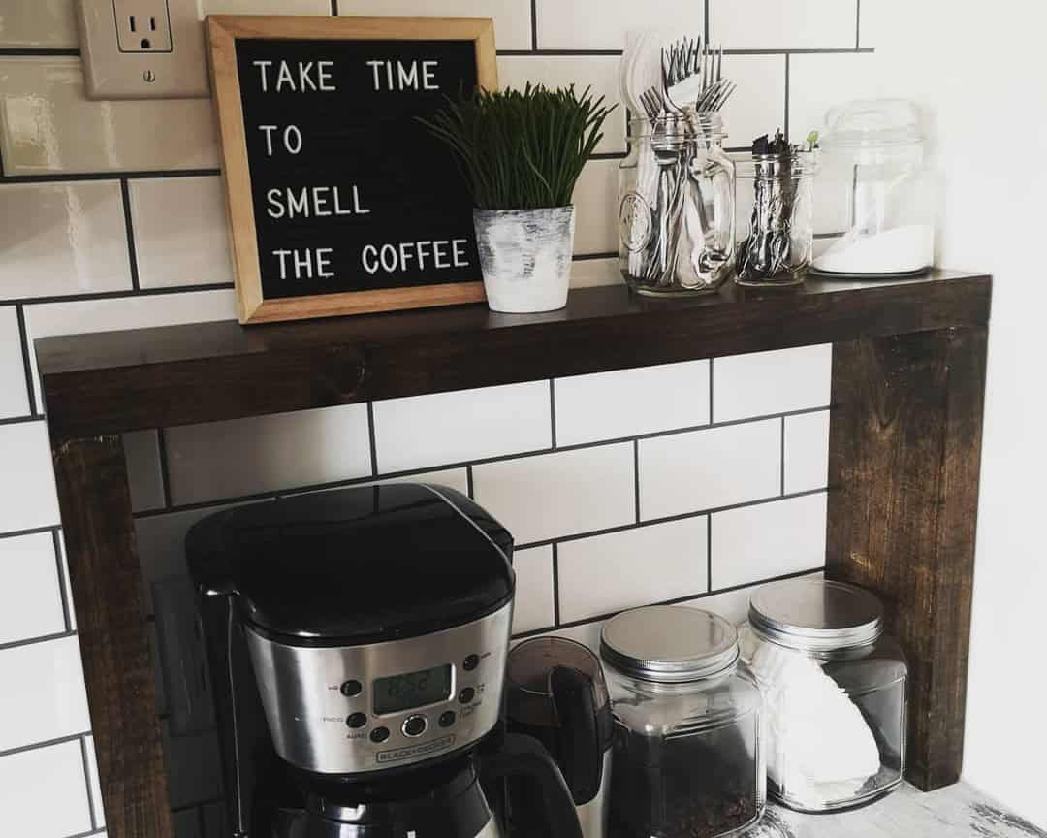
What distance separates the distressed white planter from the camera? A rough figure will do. about 1.2 meters
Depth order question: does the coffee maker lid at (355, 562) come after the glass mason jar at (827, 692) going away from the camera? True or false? false
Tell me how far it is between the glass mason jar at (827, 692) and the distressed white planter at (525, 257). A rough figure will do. about 0.4 meters
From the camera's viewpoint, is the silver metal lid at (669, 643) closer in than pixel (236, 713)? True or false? false
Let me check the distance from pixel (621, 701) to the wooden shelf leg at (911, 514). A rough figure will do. about 0.3 meters
